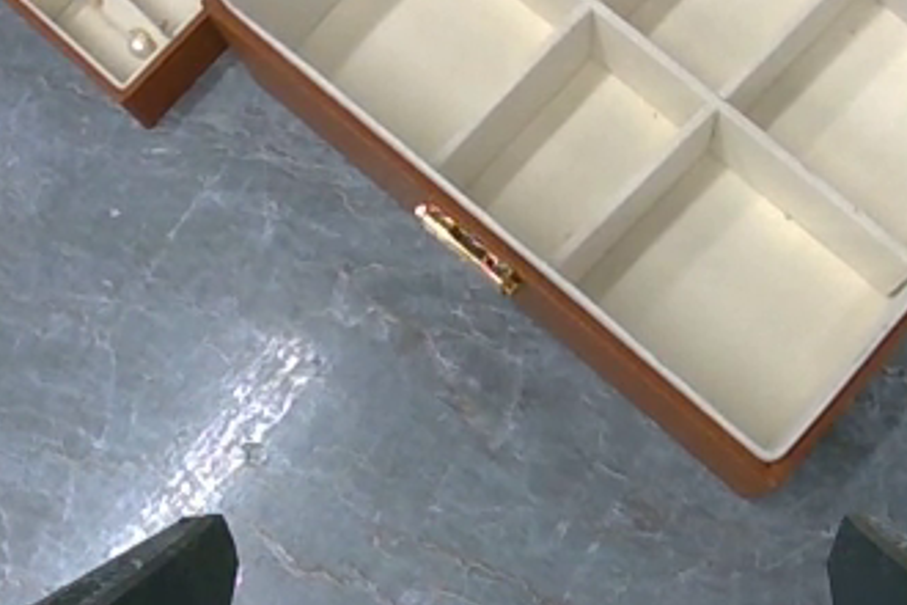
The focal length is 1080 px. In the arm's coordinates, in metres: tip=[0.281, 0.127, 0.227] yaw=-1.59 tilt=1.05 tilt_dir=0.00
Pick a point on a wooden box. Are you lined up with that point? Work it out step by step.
Wooden box: at (713, 92)
Going straight down, the gripper lands at: (556, 578)
Gap right in the image ≈ 0.057 m
Gap up in the image ≈ 0.167 m
Image right, in the arm's axes = (cos(yaw), sin(yaw)) = (cos(-1.59), sin(-1.59)) = (-0.019, -1.000)
Image up, in the arm's axes = (-sin(yaw), cos(yaw)) = (1.000, -0.019)
Move = gap right × image right + gap up × image up = 0.057 × (-0.019, -1.000) + 0.167 × (1.000, -0.019) = (0.166, -0.060) m
Target = tip + move = (0.281, 0.127) + (0.166, -0.060) = (0.447, 0.067) m
Length of the move = √(0.166² + (-0.060)²) = 0.177 m
Lined up (within 0.02 m)? 0.177 ≥ 0.02, so no
